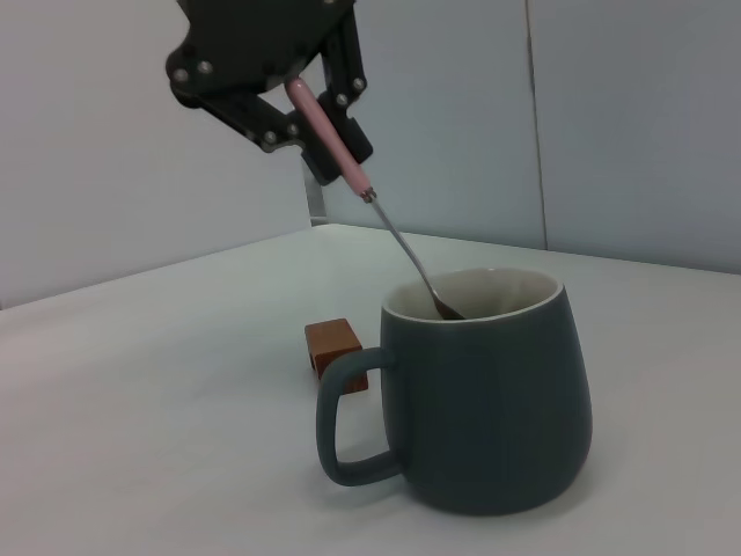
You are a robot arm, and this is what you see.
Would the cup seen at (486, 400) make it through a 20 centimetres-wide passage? Yes.
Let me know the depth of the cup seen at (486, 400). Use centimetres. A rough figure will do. About 27 centimetres.
